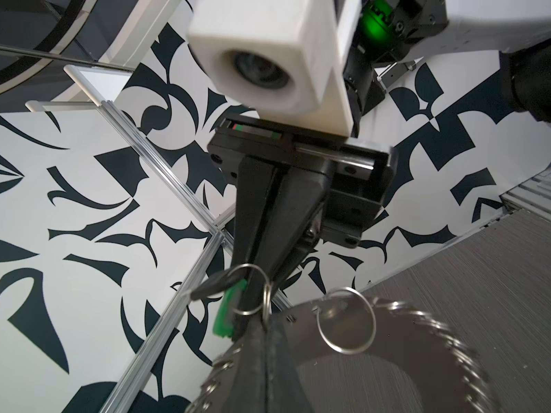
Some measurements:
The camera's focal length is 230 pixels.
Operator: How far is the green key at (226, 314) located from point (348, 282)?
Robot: Approx. 80.3 centimetres.
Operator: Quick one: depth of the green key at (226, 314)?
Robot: Approx. 10.4 centimetres.
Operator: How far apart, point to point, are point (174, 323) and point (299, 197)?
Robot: Approx. 50.0 centimetres.
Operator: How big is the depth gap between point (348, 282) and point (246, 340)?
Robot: Approx. 75.4 centimetres.
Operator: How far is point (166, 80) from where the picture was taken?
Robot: Approx. 62.8 centimetres.
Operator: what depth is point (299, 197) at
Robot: Approx. 10.9 centimetres.
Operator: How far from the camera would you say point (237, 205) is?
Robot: Approx. 11.5 centimetres.
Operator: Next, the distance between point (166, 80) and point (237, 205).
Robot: Approx. 67.9 centimetres.
